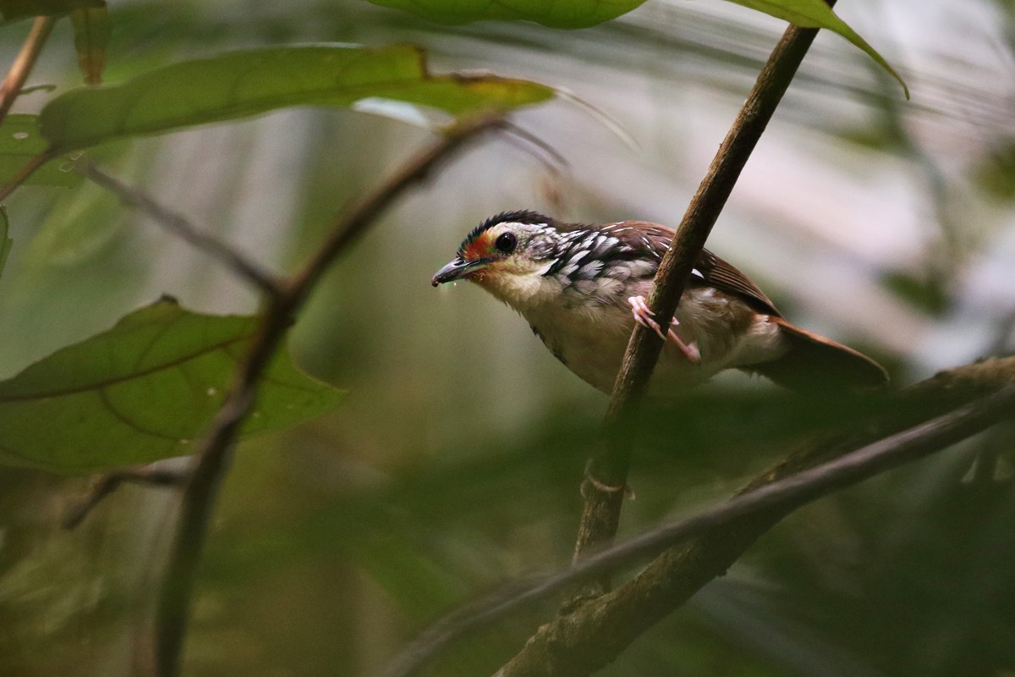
Width of the thin twig at pixel x=676, y=283 please. 9 millimeters
Give me the range from the camera to the diagonal branch at pixel x=186, y=229. 335 millimeters
Along its longest axis, how long is the diagonal branch at pixel x=186, y=229? 56 millimeters
Check the length of the green leaf at pixel x=268, y=90. 130 millimeters
How far is the green leaf at pixel x=268, y=90 from where the picture was taken? 359 millimeters
